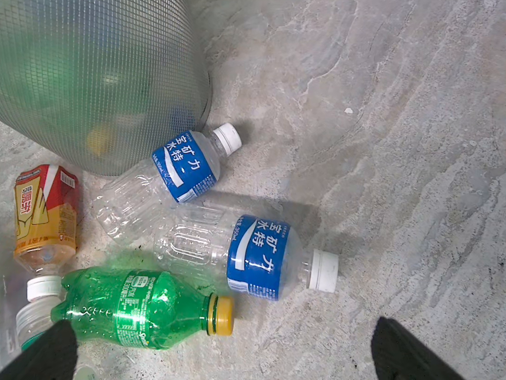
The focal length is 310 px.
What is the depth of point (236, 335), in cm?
28.9
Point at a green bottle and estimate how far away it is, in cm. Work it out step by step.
Pixel: (141, 308)
Edges: (64, 301), (232, 316)
Size in pixels = sqrt((232 - 64)^2 + (316 - 301)^2) = 169 px
Real size ≈ 14.9 cm
Depth = focal length * real size / size in pixels = 310 * 14.9 / 169 = 27.3 cm
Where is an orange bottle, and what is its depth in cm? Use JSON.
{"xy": [45, 189], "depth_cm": 33.8}
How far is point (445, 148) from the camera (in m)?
0.319
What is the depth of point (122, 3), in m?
0.216
